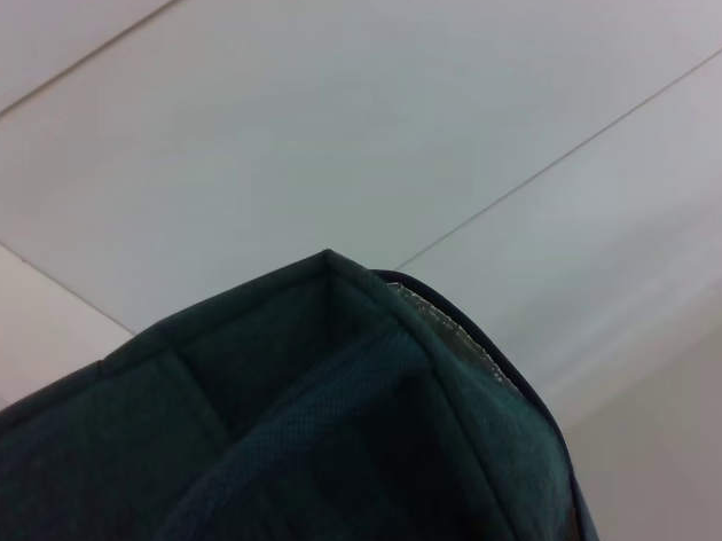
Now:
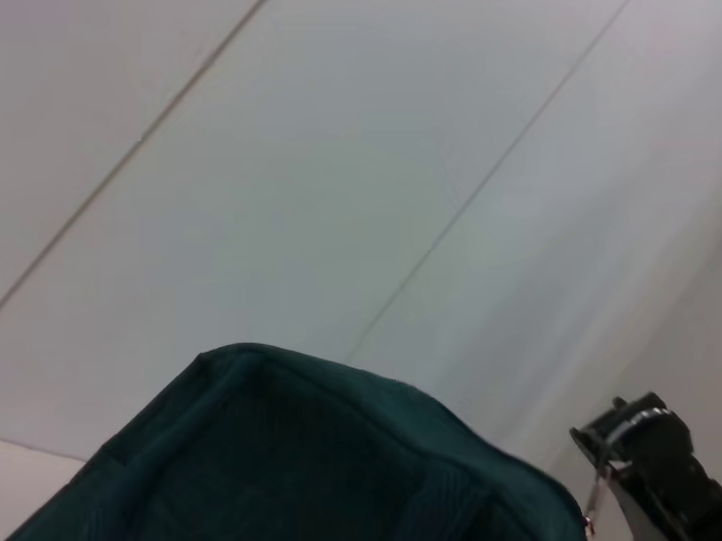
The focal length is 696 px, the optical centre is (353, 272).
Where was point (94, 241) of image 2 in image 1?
[163, 56]
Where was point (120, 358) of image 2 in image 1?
[148, 201]
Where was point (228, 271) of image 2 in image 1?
[291, 147]
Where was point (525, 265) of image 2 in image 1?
[579, 256]
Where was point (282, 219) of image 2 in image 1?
[366, 111]
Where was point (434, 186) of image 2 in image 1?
[531, 136]
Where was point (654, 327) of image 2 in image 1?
[667, 364]
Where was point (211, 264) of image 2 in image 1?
[276, 132]
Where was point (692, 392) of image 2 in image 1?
[680, 439]
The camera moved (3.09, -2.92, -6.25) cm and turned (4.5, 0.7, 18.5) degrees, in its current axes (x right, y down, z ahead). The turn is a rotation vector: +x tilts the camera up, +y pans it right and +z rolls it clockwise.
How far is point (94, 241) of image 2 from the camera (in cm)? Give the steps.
Match in image 1: (163, 56)
Lens distortion: small
Corrected for the turn = (163, 56) rotated by (-4.5, -0.7, -18.5) degrees = (108, 184)
Disparity in y = 184 − 241 = -57 px
Pixels from centre = 184 − 272 = -88 px
Depth = (focal length × move down − pixels from centre × move ahead) ÷ disparity = (696 × (-2.92) − (-88) × (-6.25)) ÷ (-57) = (-2032.32 − 550) ÷ (-57) = -2582.32 ÷ (-57) = 45.3 cm
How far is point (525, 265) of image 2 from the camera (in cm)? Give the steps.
Match in image 1: (579, 256)
Lens distortion: small
Corrected for the turn = (579, 256) rotated by (-4.5, -0.7, -18.5) degrees = (561, 241)
Disparity in x = 561 − 525 = 36 px
Pixels from centre = 561 − 353 = 208 px
Depth = (focal length × move right − pixels from centre × move ahead) ÷ disparity = (696 × 3.09 − 208 × (-6.25)) ÷ 36 = (2150.64 − (-1300)) ÷ 36 = 3450.64 ÷ 36 = 95.9 cm
